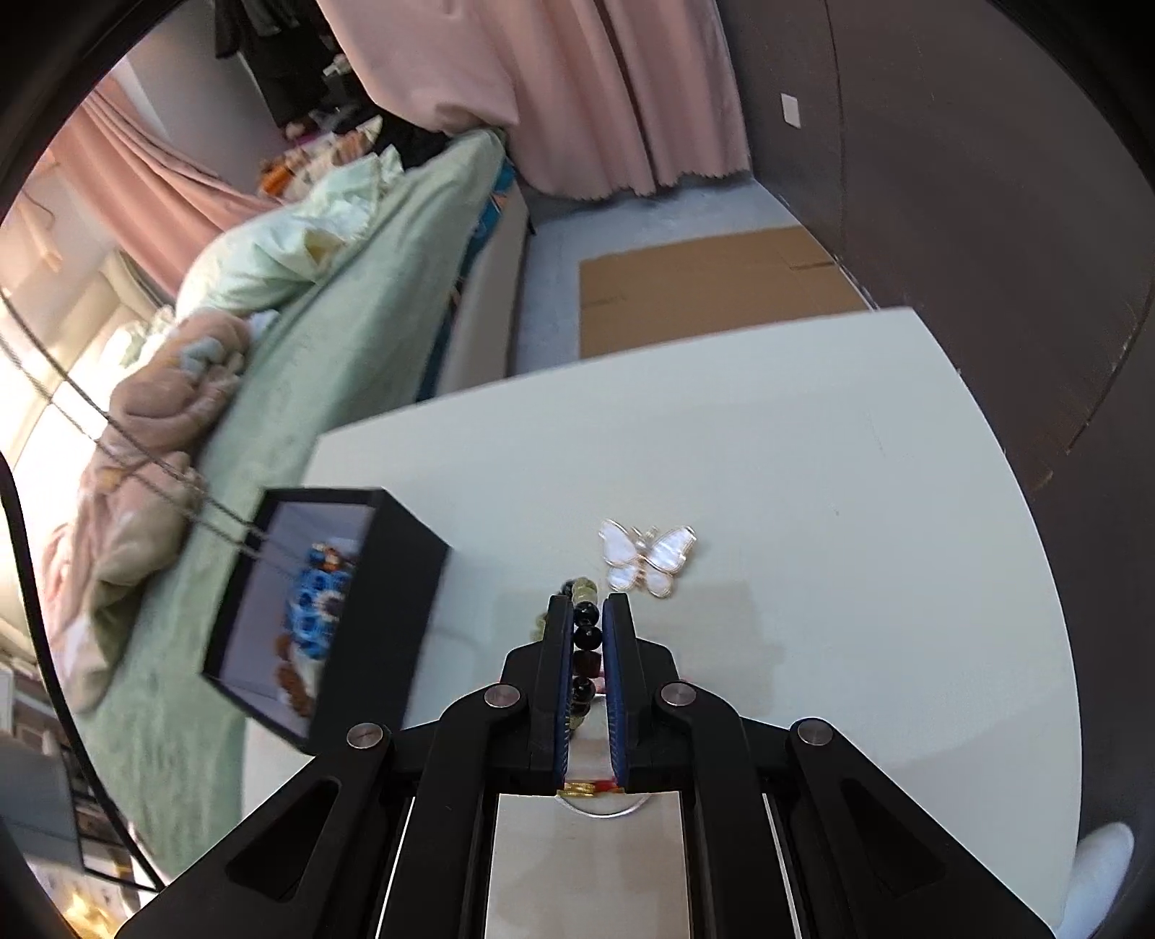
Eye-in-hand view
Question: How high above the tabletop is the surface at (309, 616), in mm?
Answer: 40

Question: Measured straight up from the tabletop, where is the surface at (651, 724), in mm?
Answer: 93

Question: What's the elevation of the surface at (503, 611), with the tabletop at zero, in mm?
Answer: 0

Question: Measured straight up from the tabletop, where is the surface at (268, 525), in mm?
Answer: 50

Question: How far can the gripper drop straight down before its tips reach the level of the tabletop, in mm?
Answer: 49

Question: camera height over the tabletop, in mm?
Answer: 173

